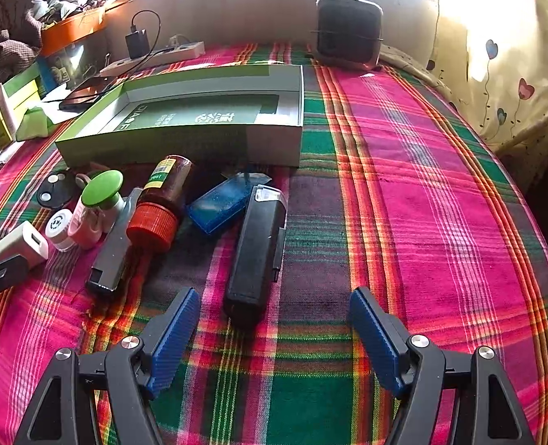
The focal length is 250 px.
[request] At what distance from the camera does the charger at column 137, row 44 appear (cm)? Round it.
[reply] 40cm.
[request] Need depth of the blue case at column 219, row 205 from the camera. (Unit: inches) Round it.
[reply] 6in.
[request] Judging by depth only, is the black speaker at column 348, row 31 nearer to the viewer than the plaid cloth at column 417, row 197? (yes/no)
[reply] No.
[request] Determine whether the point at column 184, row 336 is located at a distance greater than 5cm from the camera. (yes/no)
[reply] Yes.
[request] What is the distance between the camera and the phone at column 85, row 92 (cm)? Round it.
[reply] 32cm.
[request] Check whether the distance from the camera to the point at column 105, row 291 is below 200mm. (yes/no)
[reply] Yes.
